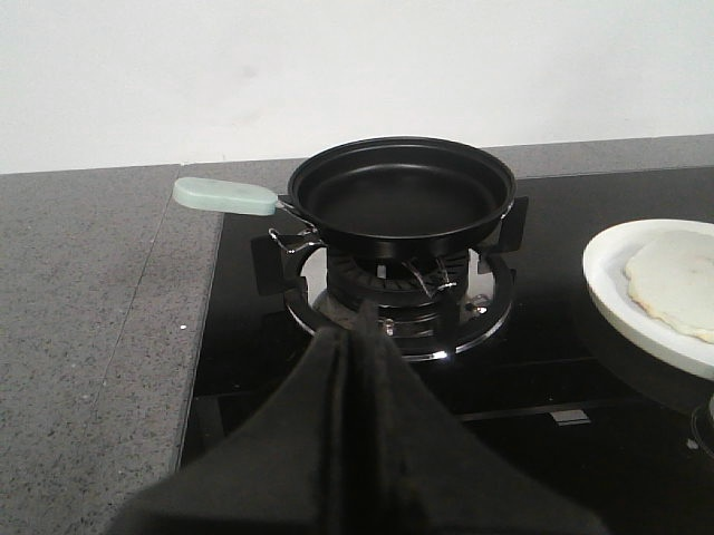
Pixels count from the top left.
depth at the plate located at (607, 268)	436 millimetres
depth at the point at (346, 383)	101 millimetres
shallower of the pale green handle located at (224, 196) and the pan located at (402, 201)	The pale green handle
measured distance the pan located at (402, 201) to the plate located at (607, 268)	171 millimetres
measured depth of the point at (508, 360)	369 millimetres
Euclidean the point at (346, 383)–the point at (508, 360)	292 millimetres
